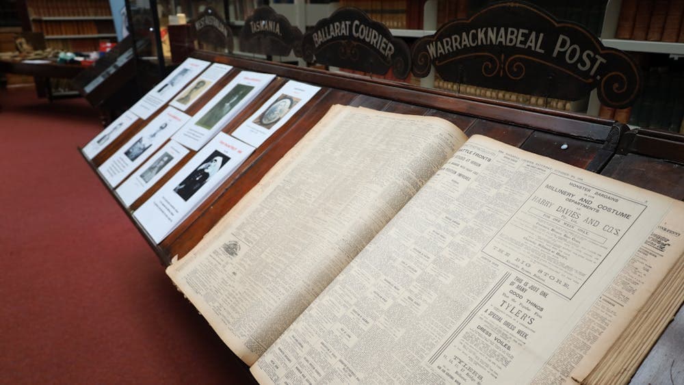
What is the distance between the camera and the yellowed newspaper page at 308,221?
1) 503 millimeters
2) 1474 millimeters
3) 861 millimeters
3
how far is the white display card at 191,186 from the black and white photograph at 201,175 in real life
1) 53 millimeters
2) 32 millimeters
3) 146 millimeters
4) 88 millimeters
2
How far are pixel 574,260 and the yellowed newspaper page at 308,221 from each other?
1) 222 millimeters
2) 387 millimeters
2
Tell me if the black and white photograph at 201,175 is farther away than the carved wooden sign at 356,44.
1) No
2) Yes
1
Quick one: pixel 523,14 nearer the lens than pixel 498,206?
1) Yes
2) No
2
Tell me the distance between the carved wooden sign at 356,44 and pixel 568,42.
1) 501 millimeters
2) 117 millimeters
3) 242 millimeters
1
